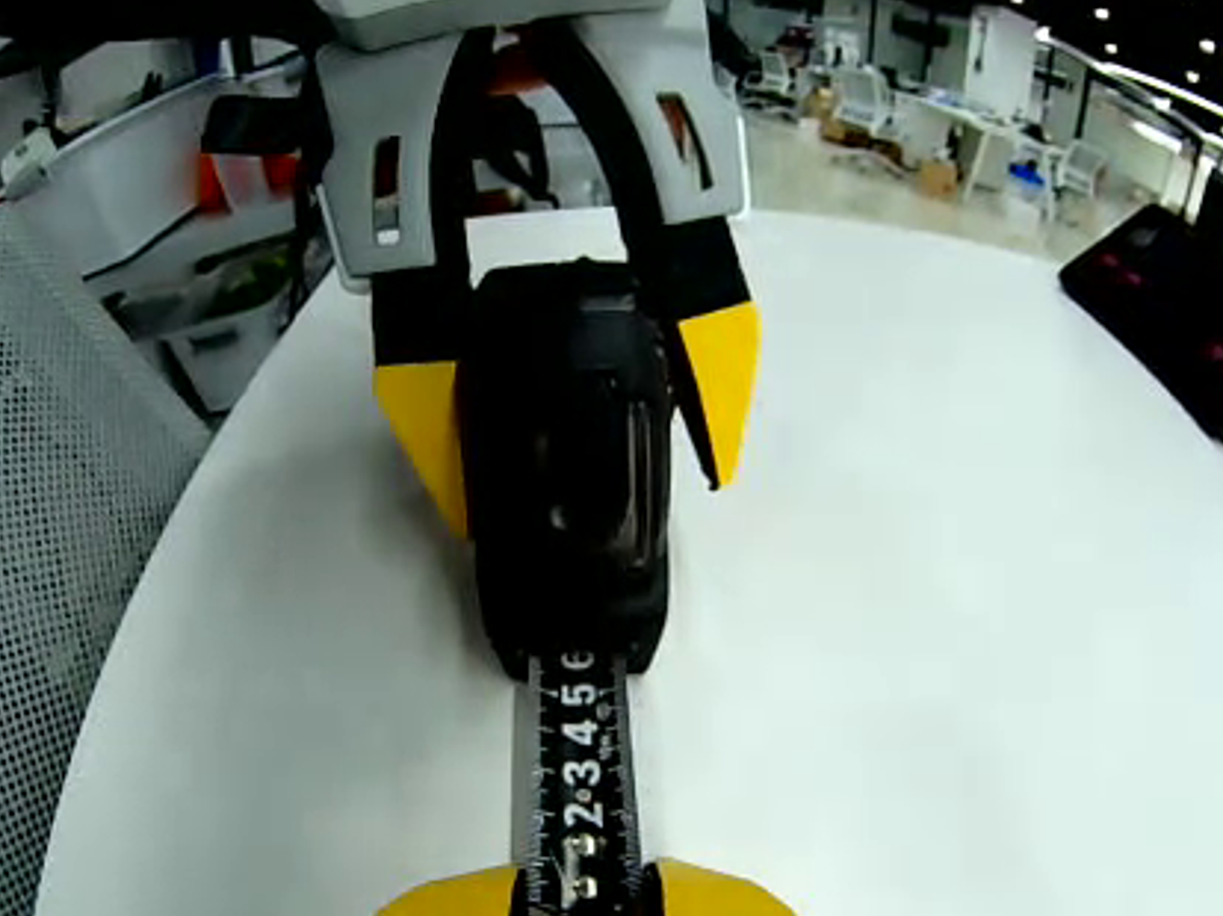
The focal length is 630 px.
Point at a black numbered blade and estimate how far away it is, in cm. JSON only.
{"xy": [583, 831], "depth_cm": 12.1}
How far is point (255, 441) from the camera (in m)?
0.253
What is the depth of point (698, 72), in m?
0.113
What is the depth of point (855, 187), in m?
2.601
